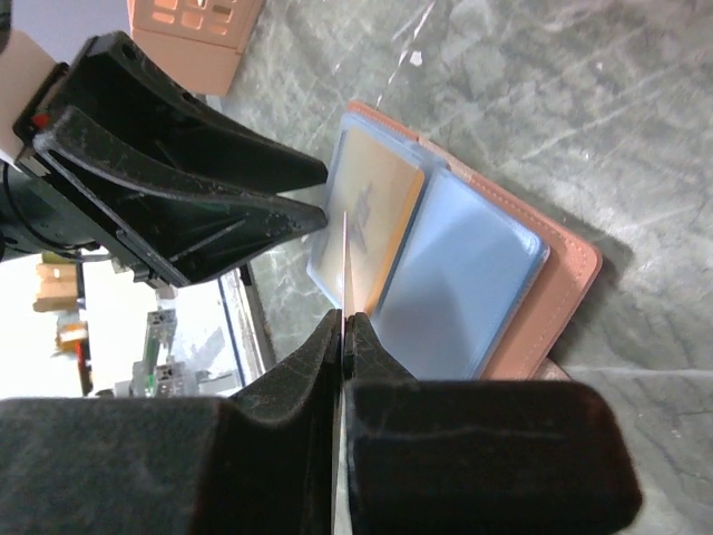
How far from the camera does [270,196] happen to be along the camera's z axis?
0.703 ft

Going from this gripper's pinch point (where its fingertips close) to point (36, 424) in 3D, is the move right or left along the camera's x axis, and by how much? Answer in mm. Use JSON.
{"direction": "left", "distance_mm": 22}

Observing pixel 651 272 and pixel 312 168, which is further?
pixel 312 168

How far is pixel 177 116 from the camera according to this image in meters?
0.21

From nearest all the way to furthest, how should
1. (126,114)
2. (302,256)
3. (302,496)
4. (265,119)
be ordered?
(302,496) < (126,114) < (302,256) < (265,119)

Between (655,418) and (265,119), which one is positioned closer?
(655,418)

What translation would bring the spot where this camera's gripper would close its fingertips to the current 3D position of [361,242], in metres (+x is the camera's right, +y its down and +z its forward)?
(0.001, -0.027, 0.061)

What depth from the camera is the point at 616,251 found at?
0.13 metres

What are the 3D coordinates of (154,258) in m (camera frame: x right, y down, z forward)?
(-0.103, -0.003, 0.212)

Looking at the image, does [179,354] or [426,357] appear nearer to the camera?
[426,357]

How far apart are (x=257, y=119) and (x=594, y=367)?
12.68 inches

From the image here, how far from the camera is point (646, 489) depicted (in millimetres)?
125

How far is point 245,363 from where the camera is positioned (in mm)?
433

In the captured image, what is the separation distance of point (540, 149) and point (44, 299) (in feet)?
10.42

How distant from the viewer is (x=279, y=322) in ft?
1.17

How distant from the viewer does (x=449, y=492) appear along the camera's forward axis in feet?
0.10

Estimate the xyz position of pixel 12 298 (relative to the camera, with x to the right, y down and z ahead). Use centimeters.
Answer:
(-209.4, 20.1, 257.5)

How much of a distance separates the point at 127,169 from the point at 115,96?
5.1 cm

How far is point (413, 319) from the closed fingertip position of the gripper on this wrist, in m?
0.05

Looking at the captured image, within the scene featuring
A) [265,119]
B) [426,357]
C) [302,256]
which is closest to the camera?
[426,357]

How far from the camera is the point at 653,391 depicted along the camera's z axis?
122mm

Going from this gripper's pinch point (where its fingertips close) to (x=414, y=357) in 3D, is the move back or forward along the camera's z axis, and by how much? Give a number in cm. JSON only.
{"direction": "forward", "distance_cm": 4.1}

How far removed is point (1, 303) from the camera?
2529 mm

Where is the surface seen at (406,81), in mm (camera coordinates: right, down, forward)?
(19, -85, 204)

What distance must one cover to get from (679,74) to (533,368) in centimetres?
9.4

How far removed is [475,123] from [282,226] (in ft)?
0.35

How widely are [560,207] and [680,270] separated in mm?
39
